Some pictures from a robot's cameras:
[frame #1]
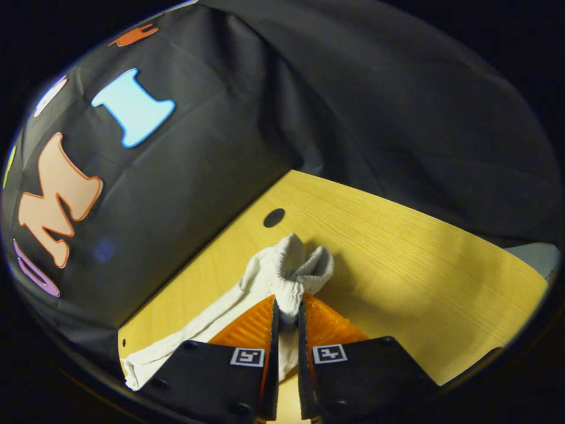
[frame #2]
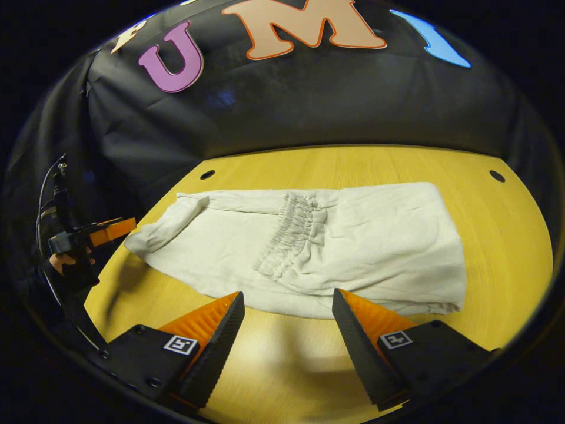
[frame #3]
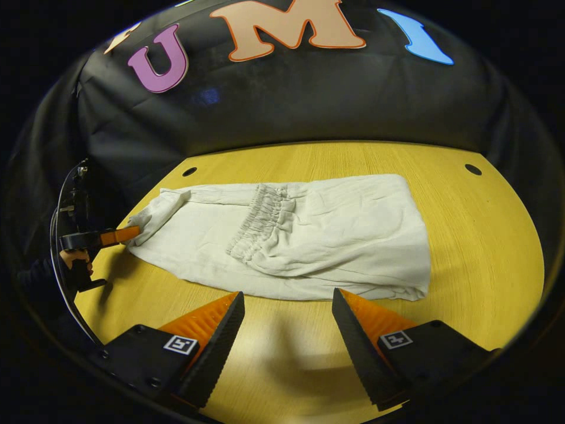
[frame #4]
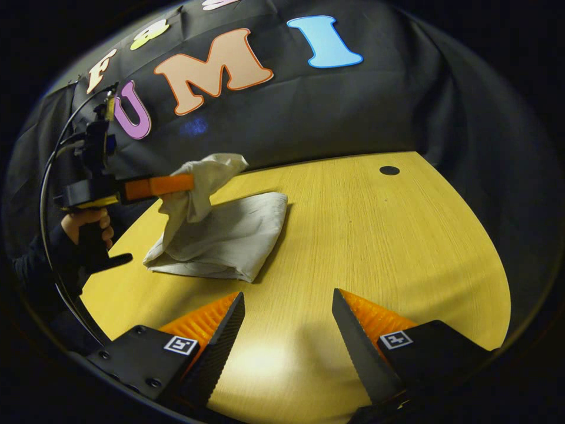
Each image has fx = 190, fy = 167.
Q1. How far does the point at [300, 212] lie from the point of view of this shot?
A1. 399 millimetres

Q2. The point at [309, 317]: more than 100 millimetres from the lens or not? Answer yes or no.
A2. Yes

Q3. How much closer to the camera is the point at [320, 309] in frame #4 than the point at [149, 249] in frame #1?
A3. 215 millimetres

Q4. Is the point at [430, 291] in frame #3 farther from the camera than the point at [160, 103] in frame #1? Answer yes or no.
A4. No

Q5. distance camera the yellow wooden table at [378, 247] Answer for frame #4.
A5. 262 millimetres

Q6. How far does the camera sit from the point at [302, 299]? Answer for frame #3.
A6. 194 millimetres

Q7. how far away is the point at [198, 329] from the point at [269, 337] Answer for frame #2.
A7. 127 millimetres

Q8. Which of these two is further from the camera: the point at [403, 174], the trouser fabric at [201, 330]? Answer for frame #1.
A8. The point at [403, 174]

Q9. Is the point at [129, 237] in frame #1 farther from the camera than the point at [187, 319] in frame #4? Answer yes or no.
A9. Yes

